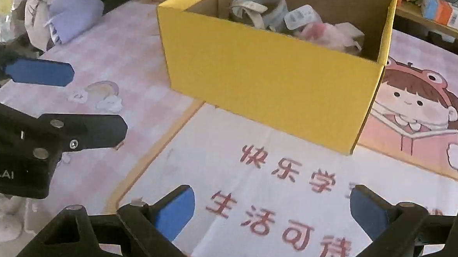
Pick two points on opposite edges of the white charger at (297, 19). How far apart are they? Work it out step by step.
True size: about 4.7 cm
Endpoints: (285, 24), (316, 12)
Size in the image = sqrt((316 - 285)^2 + (24 - 12)^2) = 33 px
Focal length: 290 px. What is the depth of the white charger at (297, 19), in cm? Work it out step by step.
Depth = focal length * true size / size in the image = 290 * 4.7 / 33 = 41.3 cm
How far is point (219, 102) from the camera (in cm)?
33.5
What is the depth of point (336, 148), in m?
0.30
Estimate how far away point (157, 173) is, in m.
0.27
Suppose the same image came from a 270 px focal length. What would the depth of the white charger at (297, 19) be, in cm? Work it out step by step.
Depth = focal length * true size / size in the image = 270 * 4.7 / 33 = 38.5 cm
